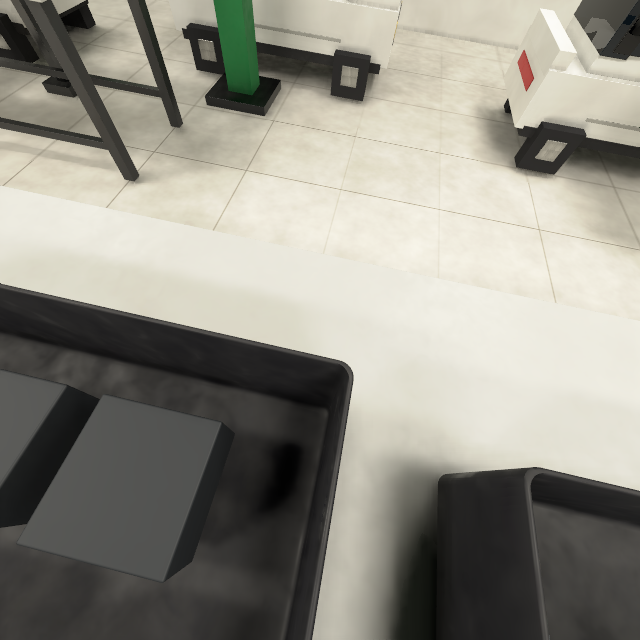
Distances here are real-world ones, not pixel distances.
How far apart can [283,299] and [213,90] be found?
99.61 inches

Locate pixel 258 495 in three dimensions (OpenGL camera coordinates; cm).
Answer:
(-5.6, -16.1, -27.0)

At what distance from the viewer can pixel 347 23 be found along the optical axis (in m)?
2.006

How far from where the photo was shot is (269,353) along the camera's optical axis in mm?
213

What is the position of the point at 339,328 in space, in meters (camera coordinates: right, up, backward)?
(0.024, -0.011, -0.366)

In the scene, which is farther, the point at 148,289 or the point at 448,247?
the point at 448,247

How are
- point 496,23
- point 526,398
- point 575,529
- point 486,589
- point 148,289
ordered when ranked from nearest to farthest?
point 486,589 → point 575,529 → point 526,398 → point 148,289 → point 496,23

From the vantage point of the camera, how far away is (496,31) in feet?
9.984

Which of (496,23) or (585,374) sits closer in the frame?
(585,374)

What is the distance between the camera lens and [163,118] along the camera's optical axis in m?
2.040

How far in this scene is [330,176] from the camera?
1860mm

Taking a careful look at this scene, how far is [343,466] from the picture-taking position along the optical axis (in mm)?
291

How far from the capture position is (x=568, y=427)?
0.326 metres

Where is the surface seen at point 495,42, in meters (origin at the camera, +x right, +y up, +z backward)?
(1.852, 2.928, -3.113)

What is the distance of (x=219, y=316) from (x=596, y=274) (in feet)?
6.793

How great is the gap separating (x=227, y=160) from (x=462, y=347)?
1.978 meters

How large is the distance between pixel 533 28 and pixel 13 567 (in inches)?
124.48

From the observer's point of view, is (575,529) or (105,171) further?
(105,171)

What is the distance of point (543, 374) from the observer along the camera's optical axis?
355mm

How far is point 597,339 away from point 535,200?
1982 millimetres

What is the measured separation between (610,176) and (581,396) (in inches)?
106.42

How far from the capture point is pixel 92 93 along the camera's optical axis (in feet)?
4.336

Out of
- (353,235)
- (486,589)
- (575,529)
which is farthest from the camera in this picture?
(353,235)
